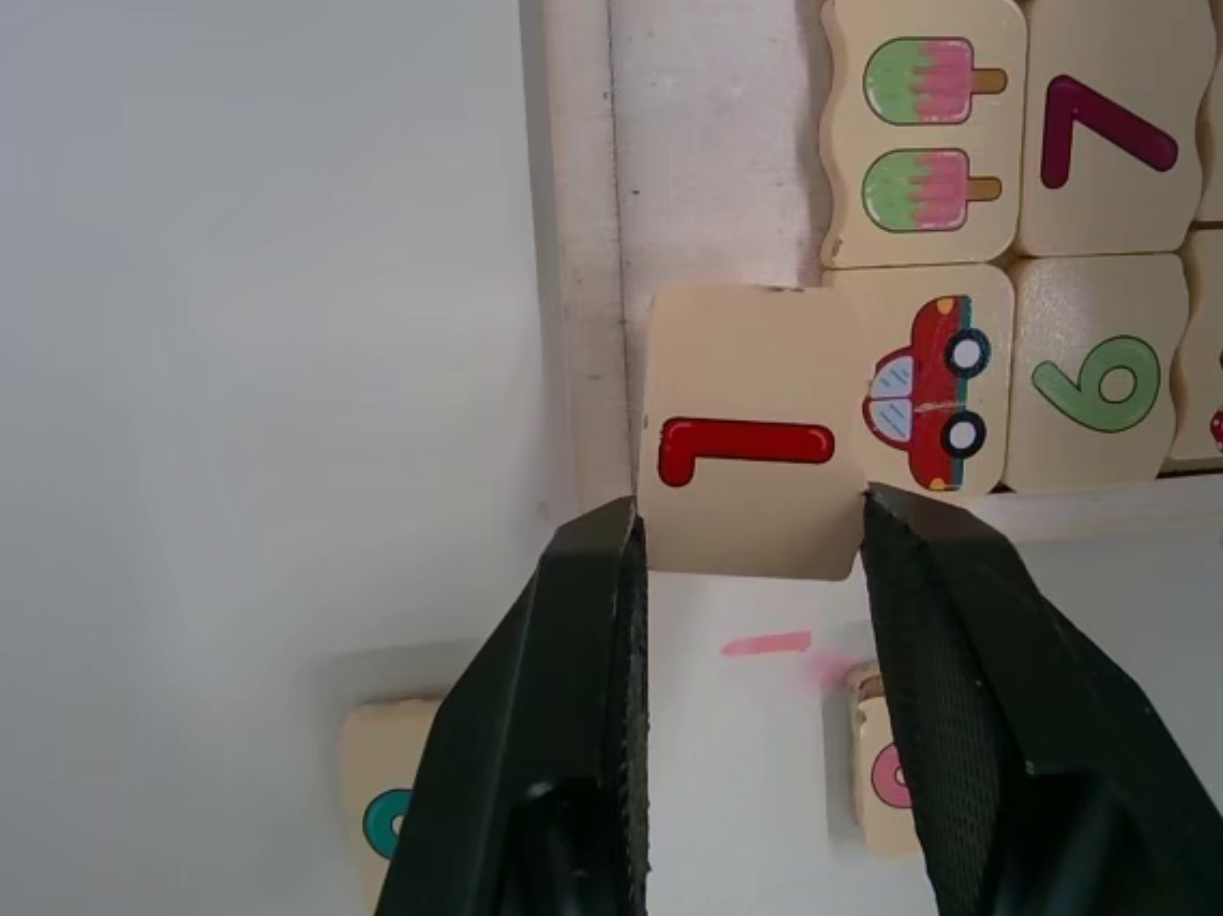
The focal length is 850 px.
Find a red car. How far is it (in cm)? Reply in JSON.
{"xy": [915, 408], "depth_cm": 12.3}
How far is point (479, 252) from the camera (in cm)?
11.2
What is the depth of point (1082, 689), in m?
0.064
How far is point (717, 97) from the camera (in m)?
0.111
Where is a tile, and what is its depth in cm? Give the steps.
Location: (923, 108)
Endpoints: (822, 130), (1020, 130)
Apparent size = 1020 − 822 = 198 px
Physical size ≈ 2.8 cm
Depth = focal length × physical size / apparent size = 850 × 2.8 / 198 = 12.0 cm
